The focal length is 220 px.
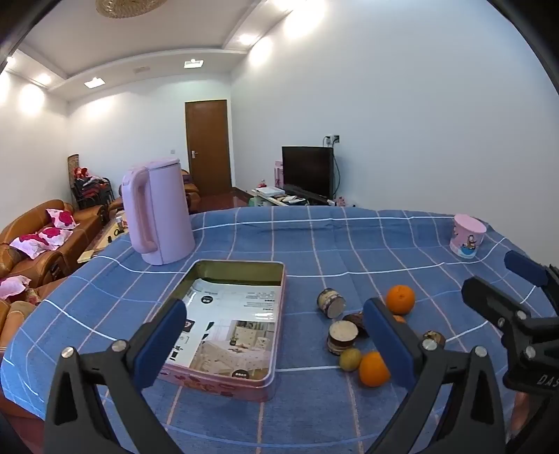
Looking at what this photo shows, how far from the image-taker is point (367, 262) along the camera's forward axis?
39.9 cm

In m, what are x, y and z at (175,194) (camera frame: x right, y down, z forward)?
(-0.202, -0.091, 0.402)

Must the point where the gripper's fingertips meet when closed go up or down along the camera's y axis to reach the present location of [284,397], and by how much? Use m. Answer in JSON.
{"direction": "down", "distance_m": 0.125}

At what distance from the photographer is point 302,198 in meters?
2.032

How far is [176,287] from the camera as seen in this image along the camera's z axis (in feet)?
0.893

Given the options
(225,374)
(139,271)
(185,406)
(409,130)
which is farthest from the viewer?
(409,130)

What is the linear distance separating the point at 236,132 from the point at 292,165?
241.4cm

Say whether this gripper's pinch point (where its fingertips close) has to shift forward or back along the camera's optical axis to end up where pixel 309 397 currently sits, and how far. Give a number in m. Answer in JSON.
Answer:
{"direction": "forward", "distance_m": 0.038}

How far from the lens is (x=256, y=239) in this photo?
1.614 ft

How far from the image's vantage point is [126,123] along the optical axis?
2.934 m

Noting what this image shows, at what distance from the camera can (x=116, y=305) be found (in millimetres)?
285

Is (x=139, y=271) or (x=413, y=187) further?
(x=413, y=187)

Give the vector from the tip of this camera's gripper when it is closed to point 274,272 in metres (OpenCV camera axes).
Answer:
(0.001, 0.018, 0.204)

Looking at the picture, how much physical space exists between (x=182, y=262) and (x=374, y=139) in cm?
149.1

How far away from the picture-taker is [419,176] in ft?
3.512

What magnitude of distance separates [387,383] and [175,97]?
15.510 feet

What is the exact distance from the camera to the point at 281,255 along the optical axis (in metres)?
0.439

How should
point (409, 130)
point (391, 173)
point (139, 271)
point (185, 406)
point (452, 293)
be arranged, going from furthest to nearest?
point (391, 173), point (409, 130), point (139, 271), point (452, 293), point (185, 406)

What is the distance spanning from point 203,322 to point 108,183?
4206mm

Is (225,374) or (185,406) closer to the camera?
(185,406)

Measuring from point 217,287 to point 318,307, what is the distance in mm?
167

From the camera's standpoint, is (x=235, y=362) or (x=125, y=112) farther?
(x=125, y=112)

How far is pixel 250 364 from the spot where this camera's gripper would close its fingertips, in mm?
136

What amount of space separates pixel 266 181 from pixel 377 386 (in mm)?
3118

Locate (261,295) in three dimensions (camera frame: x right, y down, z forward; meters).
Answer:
(-0.018, 0.088, 0.324)

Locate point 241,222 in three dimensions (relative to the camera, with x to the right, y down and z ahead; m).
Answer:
(-0.078, -0.040, 0.516)

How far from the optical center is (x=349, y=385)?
0.175 m
